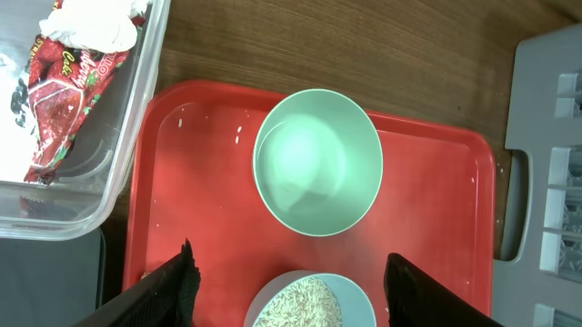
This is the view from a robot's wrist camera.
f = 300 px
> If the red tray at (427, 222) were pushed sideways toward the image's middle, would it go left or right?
Left
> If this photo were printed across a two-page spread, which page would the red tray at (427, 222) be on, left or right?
Right
